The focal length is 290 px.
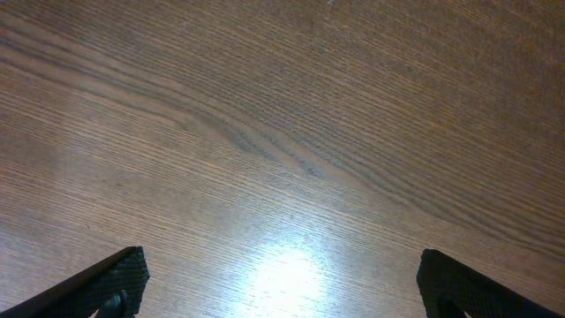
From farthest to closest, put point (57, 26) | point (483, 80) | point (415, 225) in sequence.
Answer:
point (415, 225)
point (483, 80)
point (57, 26)

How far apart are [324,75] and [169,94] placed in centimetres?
10.4

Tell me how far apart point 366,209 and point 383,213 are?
1.4 cm

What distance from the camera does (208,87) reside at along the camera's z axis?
0.619 feet

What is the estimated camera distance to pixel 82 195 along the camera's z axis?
200 mm

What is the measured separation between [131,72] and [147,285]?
6.28 inches

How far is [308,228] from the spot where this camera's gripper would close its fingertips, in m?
0.128

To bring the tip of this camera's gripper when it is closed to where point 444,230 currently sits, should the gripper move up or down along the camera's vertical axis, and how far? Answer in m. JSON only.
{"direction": "down", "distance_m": 0.023}

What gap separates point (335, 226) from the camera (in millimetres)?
221

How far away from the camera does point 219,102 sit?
0.191m

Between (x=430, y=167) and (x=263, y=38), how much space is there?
15.3 centimetres

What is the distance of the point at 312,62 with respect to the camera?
189 millimetres

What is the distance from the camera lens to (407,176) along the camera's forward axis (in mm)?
215

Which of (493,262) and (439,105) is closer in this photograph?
(439,105)

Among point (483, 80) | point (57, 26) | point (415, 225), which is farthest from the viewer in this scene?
point (415, 225)

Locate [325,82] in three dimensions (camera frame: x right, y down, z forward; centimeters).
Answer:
(3.1, -5.1, 19.3)

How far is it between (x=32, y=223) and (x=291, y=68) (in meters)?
0.214

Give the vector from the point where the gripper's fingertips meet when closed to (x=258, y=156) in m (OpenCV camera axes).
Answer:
(-0.015, -0.036, 0.108)

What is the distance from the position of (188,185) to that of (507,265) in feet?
0.894

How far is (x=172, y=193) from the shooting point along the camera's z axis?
0.205 meters

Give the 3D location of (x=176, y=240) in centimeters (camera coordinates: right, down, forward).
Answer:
(-7.8, 6.2, 21.4)

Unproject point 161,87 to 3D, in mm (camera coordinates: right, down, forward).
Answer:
(-78, -46, 186)

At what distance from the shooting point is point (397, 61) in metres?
0.193

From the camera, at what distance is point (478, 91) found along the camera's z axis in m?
0.202

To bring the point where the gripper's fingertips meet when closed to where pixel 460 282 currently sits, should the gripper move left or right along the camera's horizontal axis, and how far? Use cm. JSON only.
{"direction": "right", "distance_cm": 4.7}

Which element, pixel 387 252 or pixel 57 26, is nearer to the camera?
pixel 57 26

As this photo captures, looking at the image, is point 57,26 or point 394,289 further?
point 394,289
